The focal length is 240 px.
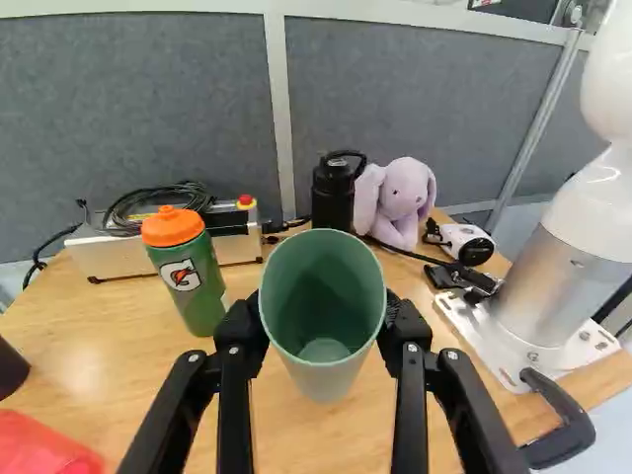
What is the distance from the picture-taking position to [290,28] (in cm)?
47.5

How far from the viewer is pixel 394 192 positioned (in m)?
0.505

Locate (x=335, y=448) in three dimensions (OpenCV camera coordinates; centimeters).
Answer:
(1.3, 23.8, 27.6)

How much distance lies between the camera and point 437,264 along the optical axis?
0.505m

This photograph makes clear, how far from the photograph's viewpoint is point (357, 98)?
0.587m

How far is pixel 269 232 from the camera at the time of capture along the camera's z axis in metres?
0.571

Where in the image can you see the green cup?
(323, 373)

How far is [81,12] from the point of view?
386 mm

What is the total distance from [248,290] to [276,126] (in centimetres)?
39.1

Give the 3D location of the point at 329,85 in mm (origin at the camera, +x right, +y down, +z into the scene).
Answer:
(12, -381, 553)

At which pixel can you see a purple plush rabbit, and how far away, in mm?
[397,203], 514 mm

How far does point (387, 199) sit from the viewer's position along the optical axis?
20.41 inches

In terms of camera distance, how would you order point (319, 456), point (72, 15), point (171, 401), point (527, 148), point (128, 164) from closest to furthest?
1. point (171, 401)
2. point (319, 456)
3. point (72, 15)
4. point (128, 164)
5. point (527, 148)

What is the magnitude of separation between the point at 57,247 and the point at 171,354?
554 millimetres

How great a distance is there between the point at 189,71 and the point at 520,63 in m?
0.862

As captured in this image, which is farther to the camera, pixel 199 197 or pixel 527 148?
pixel 527 148

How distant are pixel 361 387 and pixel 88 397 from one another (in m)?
0.375

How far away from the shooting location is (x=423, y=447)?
8.2 cm

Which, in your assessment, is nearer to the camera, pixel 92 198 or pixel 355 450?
pixel 355 450
